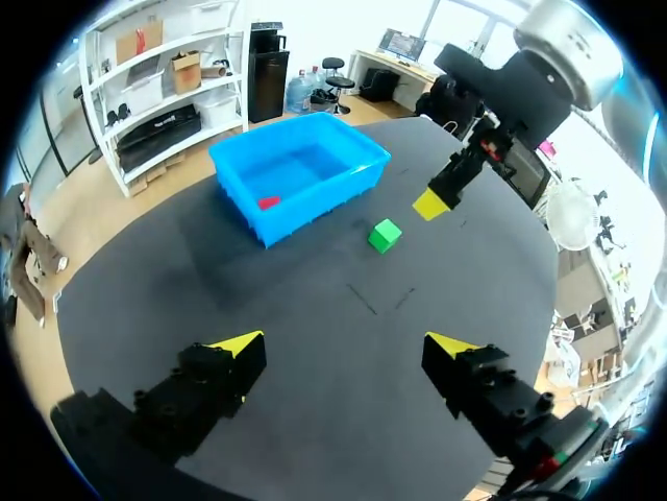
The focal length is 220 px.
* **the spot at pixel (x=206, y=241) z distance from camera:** 25.5 cm
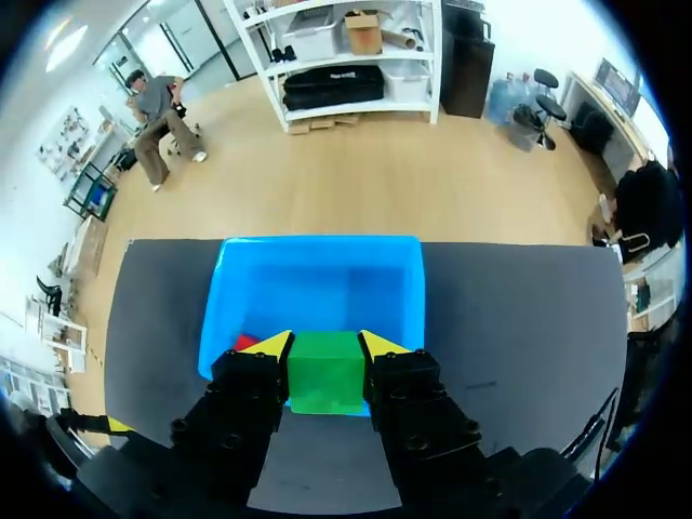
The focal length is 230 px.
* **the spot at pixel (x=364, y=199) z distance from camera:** 117.5 cm
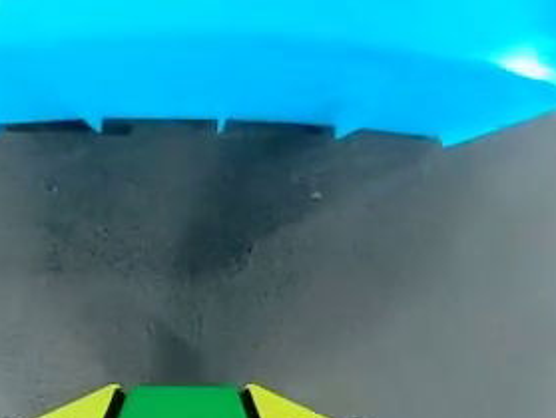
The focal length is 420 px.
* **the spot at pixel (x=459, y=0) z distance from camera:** 10.7 cm
